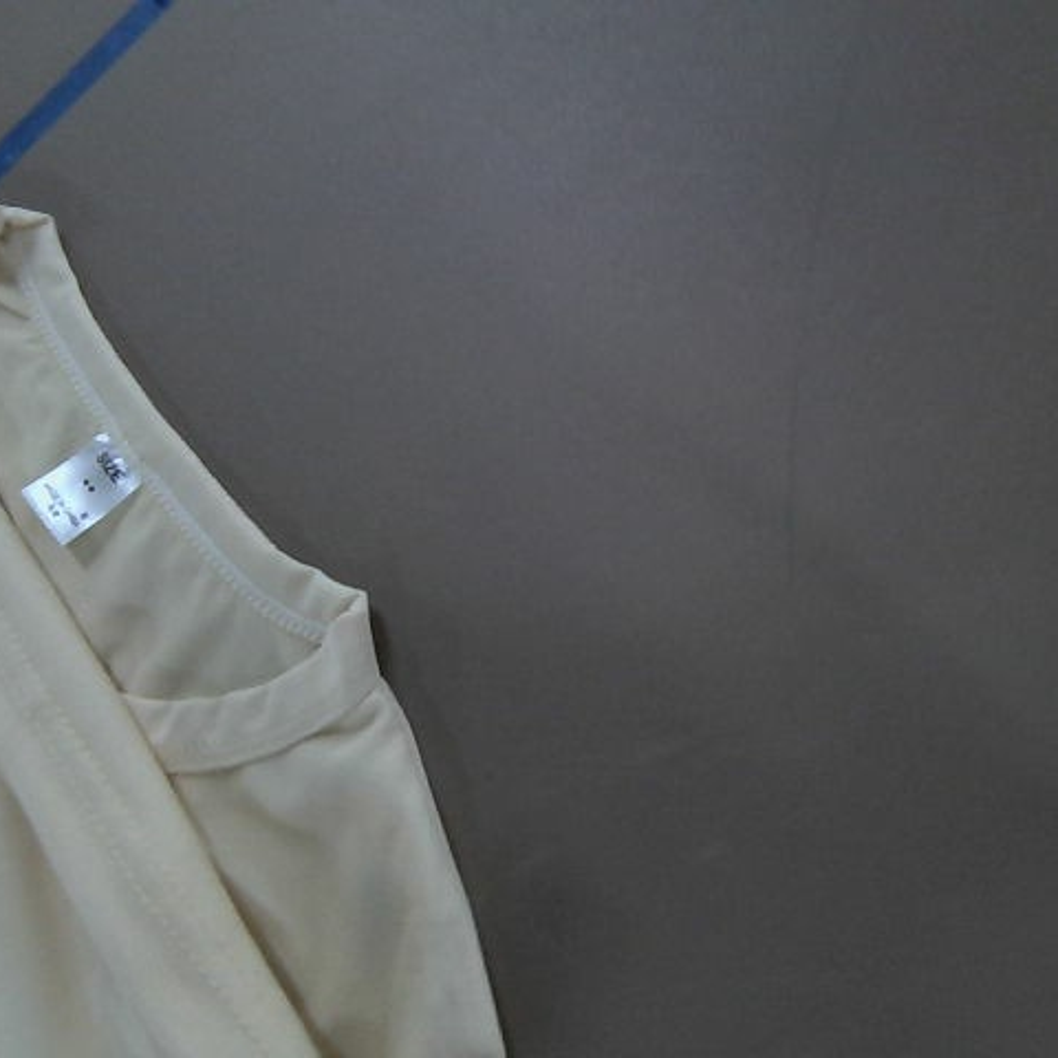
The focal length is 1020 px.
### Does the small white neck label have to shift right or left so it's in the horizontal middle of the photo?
Right.

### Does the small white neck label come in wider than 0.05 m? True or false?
False.

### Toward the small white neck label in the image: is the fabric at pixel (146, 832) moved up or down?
Up.

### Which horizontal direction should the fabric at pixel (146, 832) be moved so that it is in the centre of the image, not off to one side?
Right.

